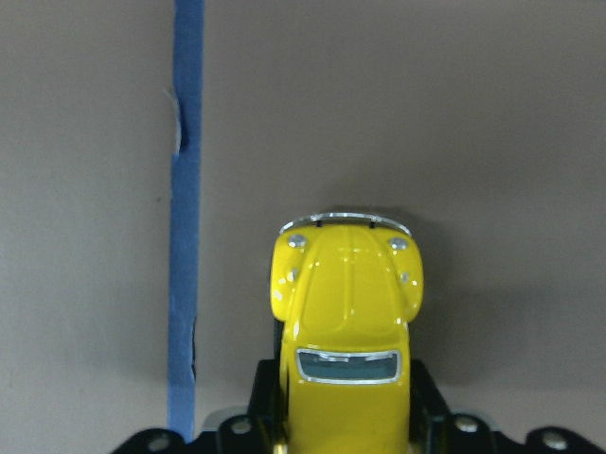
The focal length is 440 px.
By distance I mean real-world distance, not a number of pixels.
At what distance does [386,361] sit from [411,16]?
0.113 metres

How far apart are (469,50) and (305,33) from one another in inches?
2.20

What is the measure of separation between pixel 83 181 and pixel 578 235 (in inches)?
6.90

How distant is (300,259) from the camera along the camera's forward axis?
13.6 centimetres

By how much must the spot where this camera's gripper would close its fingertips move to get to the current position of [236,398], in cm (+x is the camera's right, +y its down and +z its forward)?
(-3.8, 0.5, 0.1)

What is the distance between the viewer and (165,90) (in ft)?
0.491

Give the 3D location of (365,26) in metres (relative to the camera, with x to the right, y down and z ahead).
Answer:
(0.020, -0.068, 0.148)

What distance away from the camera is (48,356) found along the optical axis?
159 millimetres

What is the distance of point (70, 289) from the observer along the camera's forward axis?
15.7 centimetres

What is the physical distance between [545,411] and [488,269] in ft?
0.195

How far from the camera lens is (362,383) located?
0.405ft

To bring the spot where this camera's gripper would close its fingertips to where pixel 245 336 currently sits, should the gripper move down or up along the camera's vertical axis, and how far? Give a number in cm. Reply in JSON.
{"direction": "up", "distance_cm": 1.8}

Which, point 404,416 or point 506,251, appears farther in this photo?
point 506,251

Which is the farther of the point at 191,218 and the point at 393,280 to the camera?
the point at 191,218

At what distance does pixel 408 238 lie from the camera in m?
0.140

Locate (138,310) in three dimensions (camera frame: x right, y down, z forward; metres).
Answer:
(-0.060, 0.029, 0.158)

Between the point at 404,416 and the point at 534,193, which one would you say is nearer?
the point at 404,416

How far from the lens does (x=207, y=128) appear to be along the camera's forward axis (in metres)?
0.151

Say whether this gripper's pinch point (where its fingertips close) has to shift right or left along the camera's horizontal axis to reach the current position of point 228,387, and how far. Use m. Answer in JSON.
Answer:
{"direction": "left", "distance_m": 0.041}

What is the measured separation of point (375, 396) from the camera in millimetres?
123

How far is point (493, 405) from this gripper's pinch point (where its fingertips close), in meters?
0.058

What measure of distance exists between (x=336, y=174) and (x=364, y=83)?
3.2 cm

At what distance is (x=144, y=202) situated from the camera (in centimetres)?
15.4

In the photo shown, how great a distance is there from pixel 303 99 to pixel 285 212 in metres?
0.039

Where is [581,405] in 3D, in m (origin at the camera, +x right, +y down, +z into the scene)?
(0.103, 0.066, 0.163)
